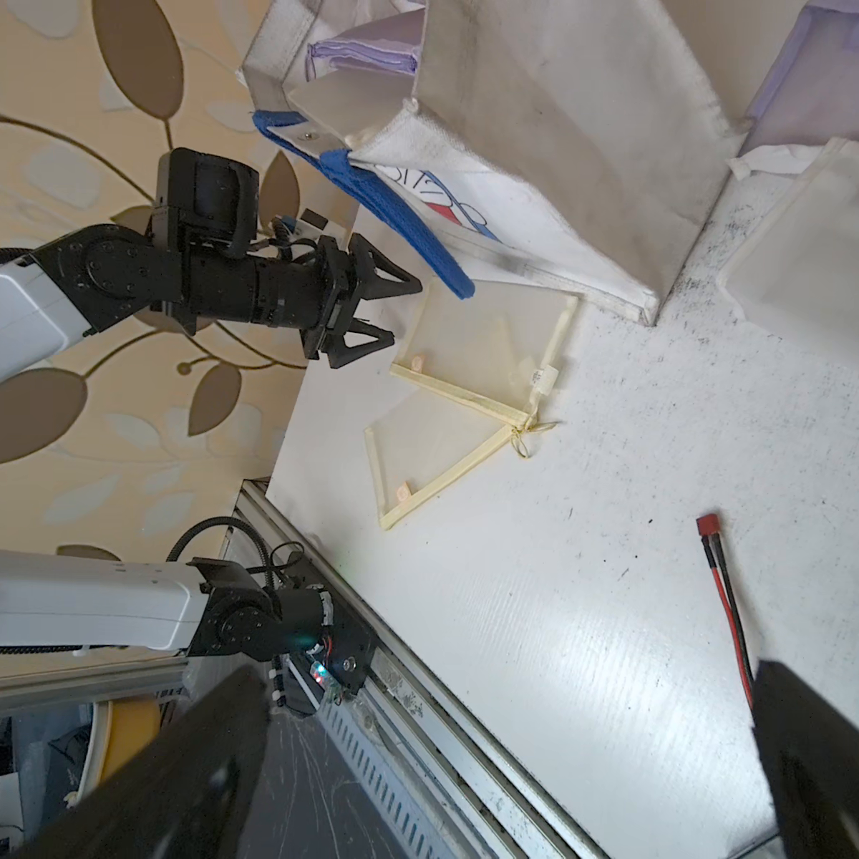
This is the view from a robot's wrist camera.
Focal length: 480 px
1. Point the gripper at the bag near (x=538, y=159): going by the camera picture, up or down?
Up.
2. Give the horizontal offset in the image from the fingertips to the bag near (x=538, y=159). Give it in cm.
1.9 cm right.
3. Along the approach vector, what's the offset from the TCP to the bag near (x=538, y=159), in cm?
Approximately 23.1 cm.
